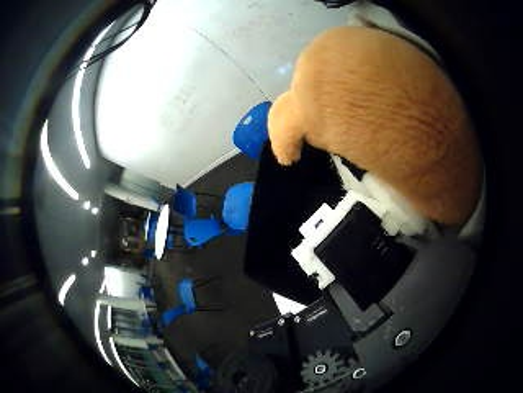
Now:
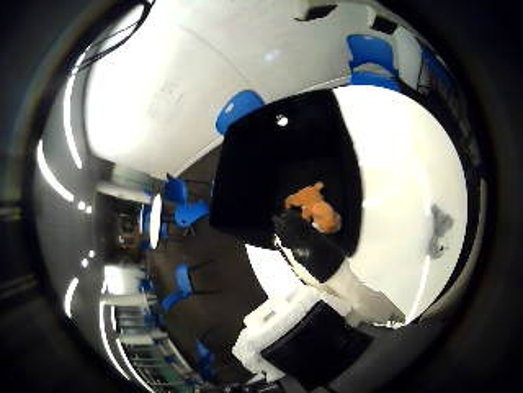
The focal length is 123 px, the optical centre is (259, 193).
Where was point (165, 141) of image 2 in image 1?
[177, 151]
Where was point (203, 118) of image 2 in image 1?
[216, 131]
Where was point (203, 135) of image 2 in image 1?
[216, 147]
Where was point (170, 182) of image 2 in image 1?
[180, 193]
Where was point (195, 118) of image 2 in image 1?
[208, 130]
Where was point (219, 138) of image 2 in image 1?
[233, 151]
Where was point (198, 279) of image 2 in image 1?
[202, 294]
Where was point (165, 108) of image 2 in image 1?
[179, 118]
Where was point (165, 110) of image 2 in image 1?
[179, 120]
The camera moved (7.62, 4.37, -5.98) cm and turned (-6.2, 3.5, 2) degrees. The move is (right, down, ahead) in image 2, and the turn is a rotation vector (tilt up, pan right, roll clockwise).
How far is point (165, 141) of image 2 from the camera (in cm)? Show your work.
Same point in image 1: (177, 151)
Lens distortion: too large to triangulate
Depth by eye ~ 203.6 cm
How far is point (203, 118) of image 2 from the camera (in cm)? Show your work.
Same point in image 1: (216, 131)
Lens distortion: too large to triangulate
Depth by eye ~ 171.7 cm
